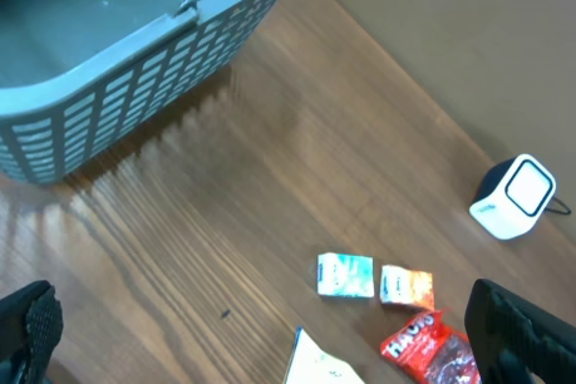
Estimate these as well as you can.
Measured across, the snack packet at pixel [407, 285] comes to 46 mm.
The distance from the camera to the basket is 502 mm.
The camera depth at the snack packet at pixel [407, 285] is 561 mm.
